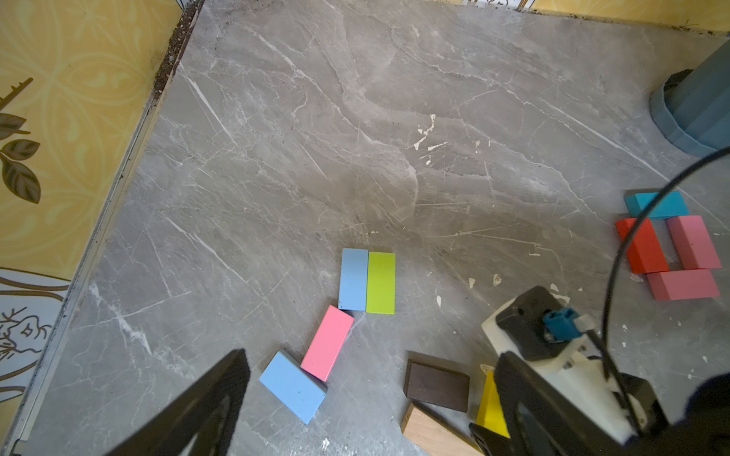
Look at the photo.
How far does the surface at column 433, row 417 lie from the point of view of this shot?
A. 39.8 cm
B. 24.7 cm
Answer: B
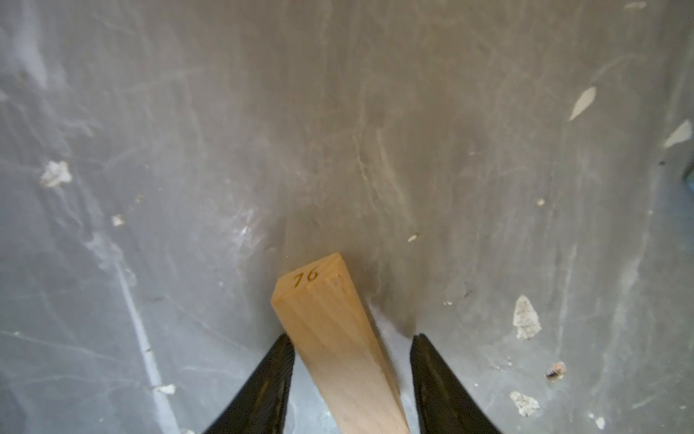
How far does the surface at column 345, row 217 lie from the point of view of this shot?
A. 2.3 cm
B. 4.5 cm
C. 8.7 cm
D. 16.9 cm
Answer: C
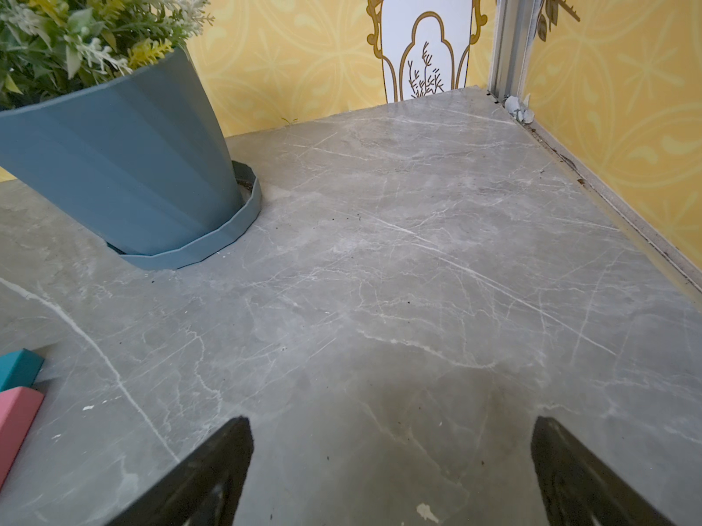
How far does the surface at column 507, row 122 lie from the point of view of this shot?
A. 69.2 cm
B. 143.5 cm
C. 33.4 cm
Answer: C
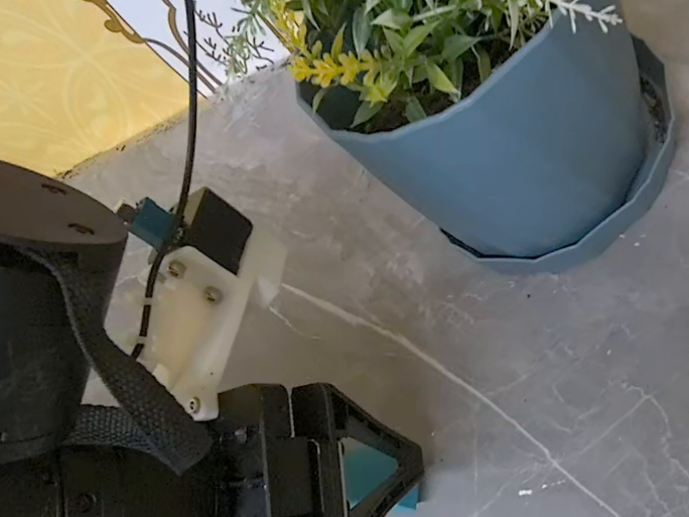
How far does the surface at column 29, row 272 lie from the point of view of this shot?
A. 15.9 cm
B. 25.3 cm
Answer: A
